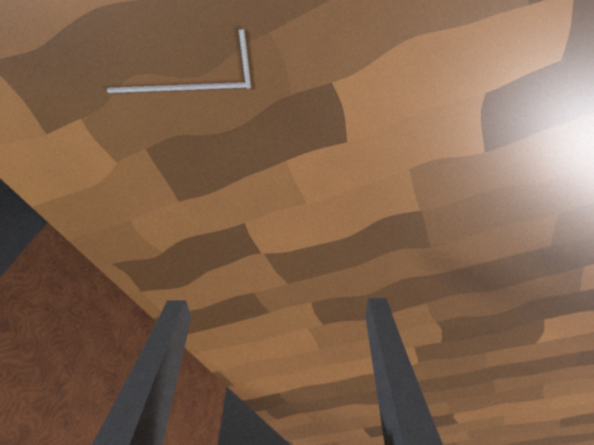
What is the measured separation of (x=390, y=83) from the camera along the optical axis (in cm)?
20.1

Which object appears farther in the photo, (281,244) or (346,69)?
(281,244)

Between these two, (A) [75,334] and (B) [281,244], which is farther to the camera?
(A) [75,334]

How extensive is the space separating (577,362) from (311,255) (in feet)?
1.17

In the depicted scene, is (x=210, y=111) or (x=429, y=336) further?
(x=429, y=336)

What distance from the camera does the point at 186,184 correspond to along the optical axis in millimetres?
243

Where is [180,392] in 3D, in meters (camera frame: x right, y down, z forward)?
(-0.294, 0.429, 0.876)

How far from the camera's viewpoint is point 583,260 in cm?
29.5

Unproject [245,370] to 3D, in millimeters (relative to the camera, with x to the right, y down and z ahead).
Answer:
(-60, 173, 406)

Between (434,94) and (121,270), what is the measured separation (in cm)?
27.5

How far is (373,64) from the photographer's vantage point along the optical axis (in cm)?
19.4

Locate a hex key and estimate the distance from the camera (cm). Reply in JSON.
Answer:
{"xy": [197, 86], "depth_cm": 19.8}

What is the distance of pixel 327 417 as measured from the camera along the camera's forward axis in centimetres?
49.1

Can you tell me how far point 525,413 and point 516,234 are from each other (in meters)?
0.36

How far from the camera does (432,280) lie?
309 mm

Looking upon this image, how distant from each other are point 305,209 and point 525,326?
273 mm

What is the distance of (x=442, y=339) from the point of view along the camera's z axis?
36.9 cm

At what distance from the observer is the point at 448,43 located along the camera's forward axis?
0.19 m
